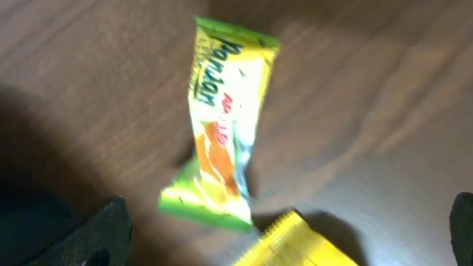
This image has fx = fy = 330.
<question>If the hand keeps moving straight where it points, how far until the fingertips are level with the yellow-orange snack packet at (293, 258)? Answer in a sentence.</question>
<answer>The forward distance from the fingertips along the gripper's pointing direction to the yellow-orange snack packet at (293, 258) is 2.5 in.</answer>
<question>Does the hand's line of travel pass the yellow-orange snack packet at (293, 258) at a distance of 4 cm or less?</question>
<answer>No</answer>
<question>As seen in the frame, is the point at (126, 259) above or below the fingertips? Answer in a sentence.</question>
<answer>In the frame, the point at (126, 259) is below the fingertips.</answer>
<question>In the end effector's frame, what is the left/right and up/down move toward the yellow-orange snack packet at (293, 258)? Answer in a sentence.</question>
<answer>The sideways and vertical offset from the gripper's axis to the yellow-orange snack packet at (293, 258) is 0.2 in to the right and 3.7 in down.</answer>
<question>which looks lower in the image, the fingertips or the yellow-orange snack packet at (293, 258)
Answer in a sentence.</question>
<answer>The yellow-orange snack packet at (293, 258) is lower in the image.</answer>
